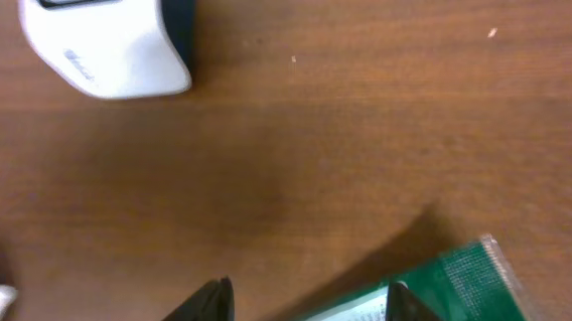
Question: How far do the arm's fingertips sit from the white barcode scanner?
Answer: 19.2 cm

